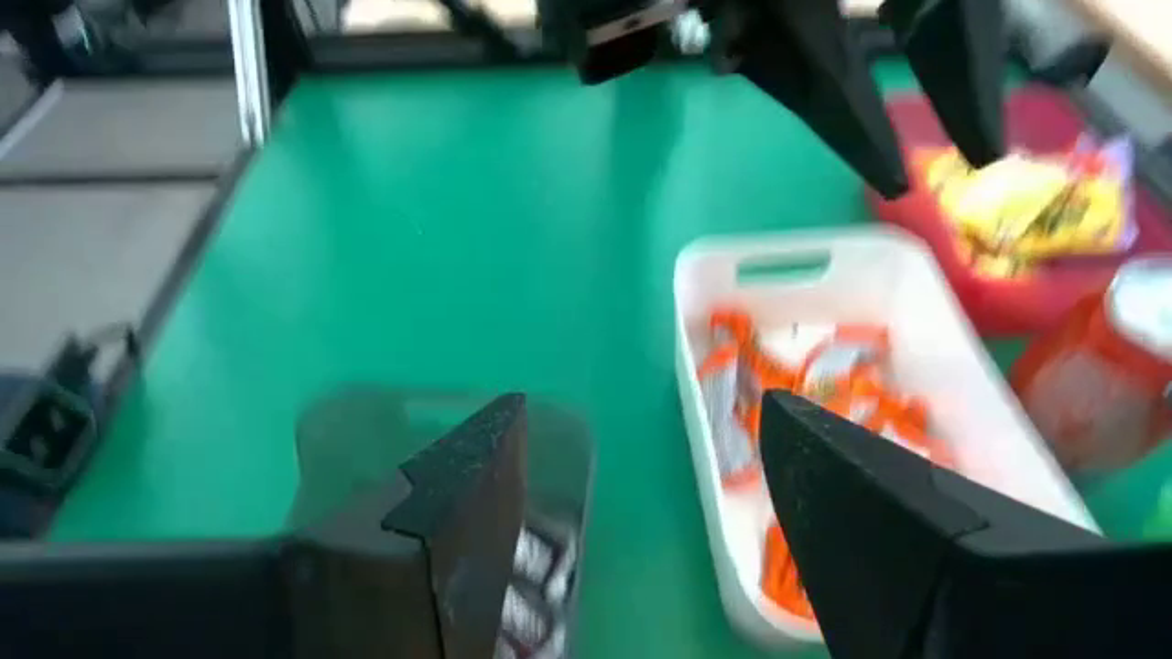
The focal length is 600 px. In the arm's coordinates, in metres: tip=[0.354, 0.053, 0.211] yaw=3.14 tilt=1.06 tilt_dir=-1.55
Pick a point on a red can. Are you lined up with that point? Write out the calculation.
Red can: pixel (1092, 372)
Where the gripper would land if lowered straight down: below the image
Error right in the image: about 0.200 m
Error up in the image: about 0.091 m
Image right, in the arm's axes = (cos(yaw), sin(yaw)) = (cos(3.14), sin(3.14)) = (-1.000, 0.002)
Image up, in the arm's axes = (-sin(yaw), cos(yaw)) = (-0.002, -1.000)
Move = error right * image right + error up * image up = 0.200 * (-1.000, 0.002) + 0.091 * (-0.002, -1.000) = (-0.200, -0.091) m
Goal = tip + move = (0.354, 0.053) + (-0.200, -0.091) = (0.154, -0.038) m
Distance to move = sqrt((-0.200)^2 + (-0.091)^2) = 0.220 m
Lined up (within 0.02 m)? 0.220 >= 0.02, so no
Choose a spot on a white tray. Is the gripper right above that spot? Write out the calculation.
White tray: pixel (876, 284)
Where the gripper would land if lowered straight down: below the image
Error right in the image: about 0.151 m
Error up in the image: about 0.185 m
Image right, in the arm's axes = (cos(yaw), sin(yaw)) = (cos(3.14), sin(3.14)) = (-1.000, 0.002)
Image up, in the arm's axes = (-sin(yaw), cos(yaw)) = (-0.002, -1.000)
Move = error right * image right + error up * image up = 0.151 * (-1.000, 0.002) + 0.185 * (-0.002, -1.000) = (-0.151, -0.185) m
Goal = tip + move = (0.354, 0.053) + (-0.151, -0.185) = (0.203, -0.132) m
Distance to move = sqrt((-0.151)^2 + (-0.185)^2) = 0.239 m
Lined up (within 0.02 m)? 0.239 >= 0.02, so no
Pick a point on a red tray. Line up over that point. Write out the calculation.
Red tray: pixel (1015, 308)
Where the gripper would land if lowered straight down: below the image
Error right in the image: about 0.231 m
Error up in the image: about 0.172 m
Image right, in the arm's axes = (cos(yaw), sin(yaw)) = (cos(3.14), sin(3.14)) = (-1.000, 0.002)
Image up, in the arm's axes = (-sin(yaw), cos(yaw)) = (-0.002, -1.000)
Move = error right * image right + error up * image up = 0.231 * (-1.000, 0.002) + 0.172 * (-0.002, -1.000) = (-0.231, -0.172) m
Goal = tip + move = (0.354, 0.053) + (-0.231, -0.172) = (0.123, -0.119) m
Distance to move = sqrt((-0.231)^2 + (-0.172)^2) = 0.288 m
Lined up already (within 0.02 m)? 0.288 >= 0.02, so no
